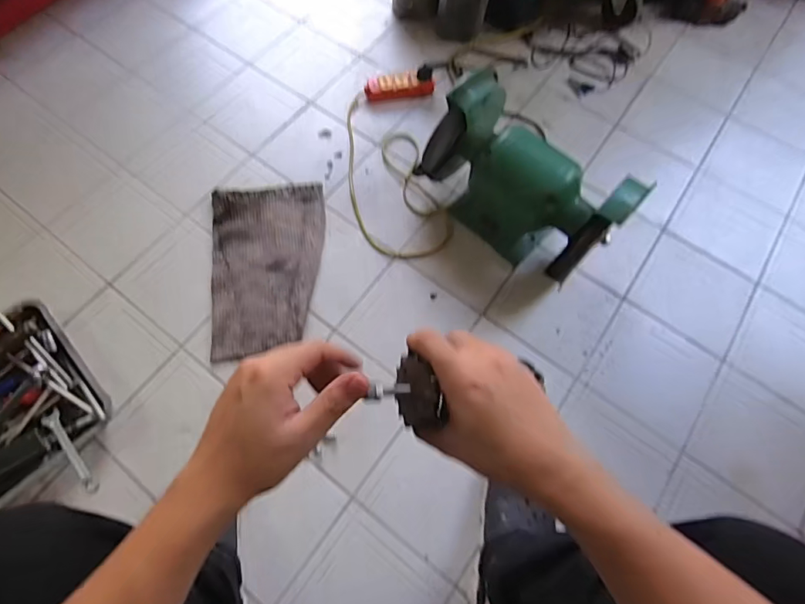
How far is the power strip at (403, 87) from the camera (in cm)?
110.6
